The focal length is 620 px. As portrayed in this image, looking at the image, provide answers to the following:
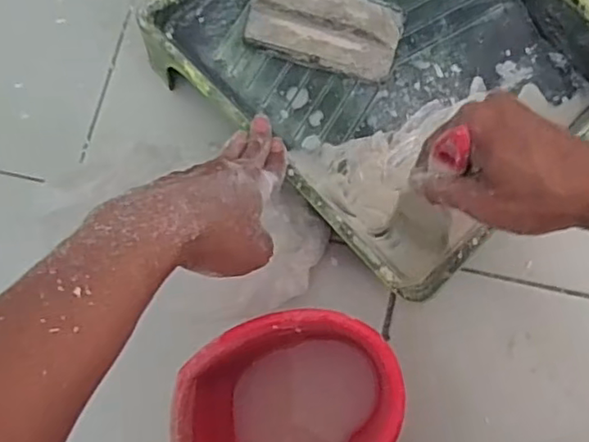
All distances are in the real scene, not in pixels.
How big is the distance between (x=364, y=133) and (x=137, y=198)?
0.258m

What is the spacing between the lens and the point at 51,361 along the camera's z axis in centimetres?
24.0

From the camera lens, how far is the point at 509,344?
1.657 feet

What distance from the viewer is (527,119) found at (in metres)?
0.351

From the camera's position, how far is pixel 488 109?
0.360 meters

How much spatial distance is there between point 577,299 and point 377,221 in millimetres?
184

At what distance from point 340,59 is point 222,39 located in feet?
0.347

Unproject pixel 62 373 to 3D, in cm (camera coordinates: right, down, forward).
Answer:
(-8.3, 5.5, 24.2)

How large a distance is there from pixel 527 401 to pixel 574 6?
1.088ft

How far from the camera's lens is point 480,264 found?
20.65 inches

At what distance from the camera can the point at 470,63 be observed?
53.4cm

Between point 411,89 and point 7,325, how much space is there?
15.13 inches

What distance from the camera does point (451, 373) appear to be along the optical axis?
51.0cm

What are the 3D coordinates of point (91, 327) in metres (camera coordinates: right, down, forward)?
(-0.078, 0.041, 0.259)

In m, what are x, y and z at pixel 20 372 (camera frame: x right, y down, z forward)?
(-0.093, 0.052, 0.231)

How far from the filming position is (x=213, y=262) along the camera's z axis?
1.145 ft

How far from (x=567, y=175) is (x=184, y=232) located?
0.205 meters

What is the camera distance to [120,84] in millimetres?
602
